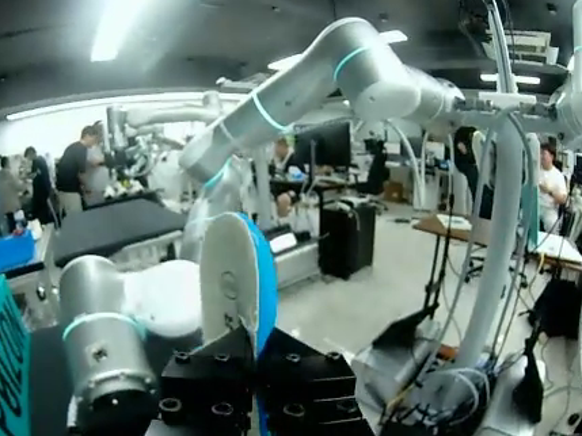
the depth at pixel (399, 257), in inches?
105.2 in
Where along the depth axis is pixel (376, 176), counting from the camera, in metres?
4.340 m
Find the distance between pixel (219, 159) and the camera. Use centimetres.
59.8 cm
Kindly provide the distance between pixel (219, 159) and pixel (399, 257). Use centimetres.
246.4 cm
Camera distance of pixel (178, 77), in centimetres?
490.9 cm
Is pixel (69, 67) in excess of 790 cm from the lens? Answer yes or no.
no
